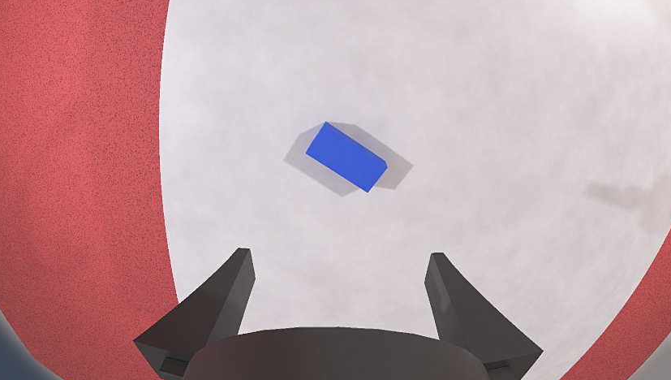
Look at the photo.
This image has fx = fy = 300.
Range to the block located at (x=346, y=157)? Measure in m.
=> 0.278
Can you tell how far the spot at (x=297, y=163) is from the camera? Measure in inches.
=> 11.9
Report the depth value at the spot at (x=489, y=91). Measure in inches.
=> 10.3
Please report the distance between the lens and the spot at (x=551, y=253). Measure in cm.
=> 33.9
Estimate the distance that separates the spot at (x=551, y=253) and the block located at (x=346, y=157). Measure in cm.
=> 32.5
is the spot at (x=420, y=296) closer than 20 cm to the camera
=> No
